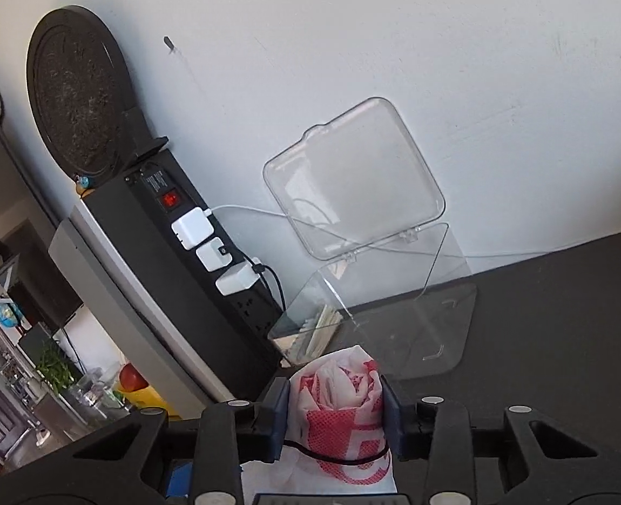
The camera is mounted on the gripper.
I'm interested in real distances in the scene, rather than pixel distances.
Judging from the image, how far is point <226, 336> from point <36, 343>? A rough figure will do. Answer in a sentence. The actual distance between point <226, 336> and point <36, 343> is close to 186 cm.
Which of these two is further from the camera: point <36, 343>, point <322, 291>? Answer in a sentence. Between point <36, 343> and point <322, 291>, the object deeper in the scene is point <36, 343>.
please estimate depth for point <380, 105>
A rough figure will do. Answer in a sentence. Looking through the camera, point <380, 105> is about 48 cm away.
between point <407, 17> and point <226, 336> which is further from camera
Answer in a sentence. Of point <407, 17> and point <226, 336>, the one sitting further away is point <226, 336>.
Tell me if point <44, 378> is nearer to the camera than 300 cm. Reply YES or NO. YES
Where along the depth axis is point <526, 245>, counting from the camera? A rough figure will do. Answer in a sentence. Relative to the camera, point <526, 245> sits at a depth of 48 cm.
